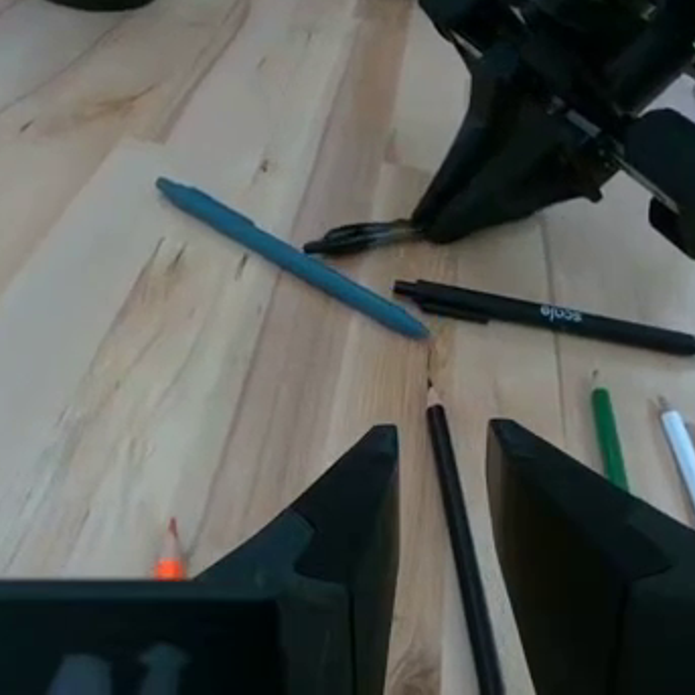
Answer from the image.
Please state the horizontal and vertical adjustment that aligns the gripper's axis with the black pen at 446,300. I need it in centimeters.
right by 1.8 and down by 2.6
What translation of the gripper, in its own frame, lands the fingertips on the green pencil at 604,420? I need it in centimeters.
right by 7.6, down by 6.1 and forward by 13.0
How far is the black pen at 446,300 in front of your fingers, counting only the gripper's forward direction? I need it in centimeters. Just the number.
17.4
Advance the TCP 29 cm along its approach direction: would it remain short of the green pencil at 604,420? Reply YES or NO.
NO
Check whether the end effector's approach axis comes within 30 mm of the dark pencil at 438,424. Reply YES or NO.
NO
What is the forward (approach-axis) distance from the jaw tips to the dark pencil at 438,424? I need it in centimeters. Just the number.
11.5
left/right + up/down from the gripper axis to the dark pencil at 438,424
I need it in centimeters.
right by 1.1 and down by 5.5
